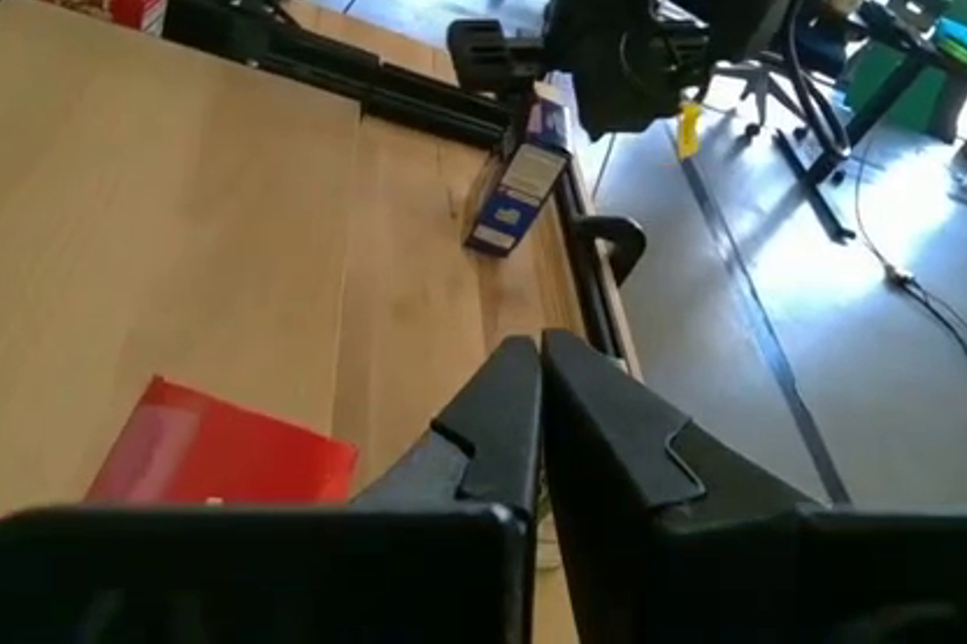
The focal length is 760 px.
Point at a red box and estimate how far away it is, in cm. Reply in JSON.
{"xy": [205, 452], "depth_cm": 13.2}
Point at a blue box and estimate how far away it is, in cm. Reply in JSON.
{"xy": [524, 168], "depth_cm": 60.9}
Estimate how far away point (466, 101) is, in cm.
81.5
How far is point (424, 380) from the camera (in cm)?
52.6
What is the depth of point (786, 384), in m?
2.297
